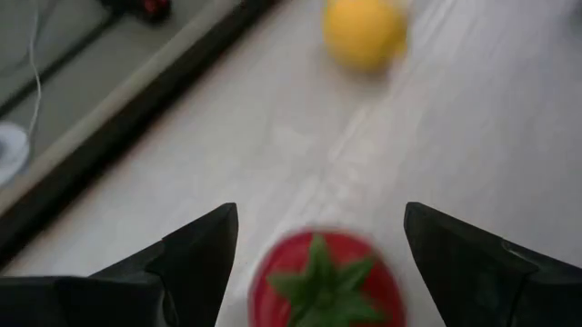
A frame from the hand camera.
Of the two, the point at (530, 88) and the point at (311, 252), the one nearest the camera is the point at (311, 252).
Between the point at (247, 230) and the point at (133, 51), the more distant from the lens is the point at (133, 51).
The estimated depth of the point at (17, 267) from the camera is 178 mm.
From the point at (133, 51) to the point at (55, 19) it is 514 mm.
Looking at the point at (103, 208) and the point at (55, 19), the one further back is the point at (55, 19).
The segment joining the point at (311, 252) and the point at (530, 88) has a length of 216 mm.
